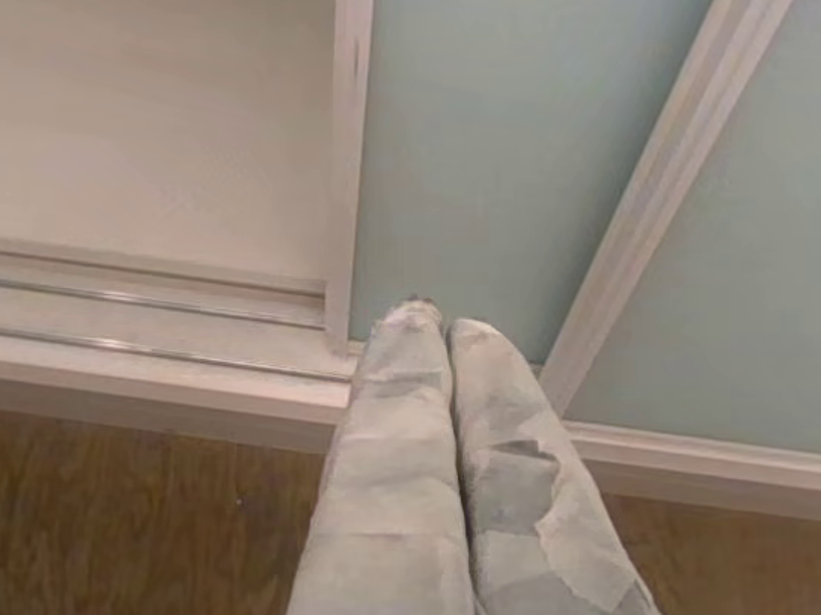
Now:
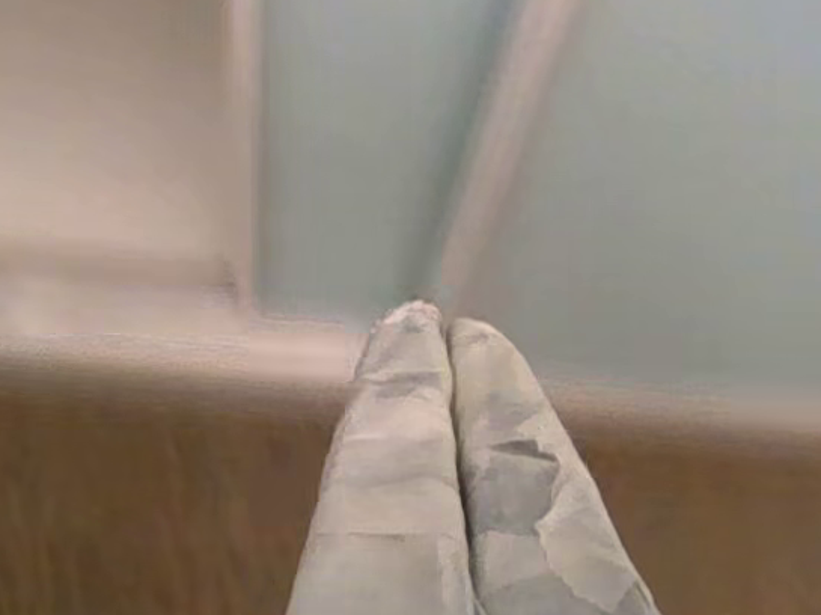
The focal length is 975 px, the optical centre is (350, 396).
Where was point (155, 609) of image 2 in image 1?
out of view
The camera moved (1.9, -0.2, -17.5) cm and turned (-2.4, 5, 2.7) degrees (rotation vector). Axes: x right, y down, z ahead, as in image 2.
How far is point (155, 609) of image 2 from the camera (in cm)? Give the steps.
Match in image 1: out of view, so can't triangulate
Estimated depth ≈ 84.7 cm
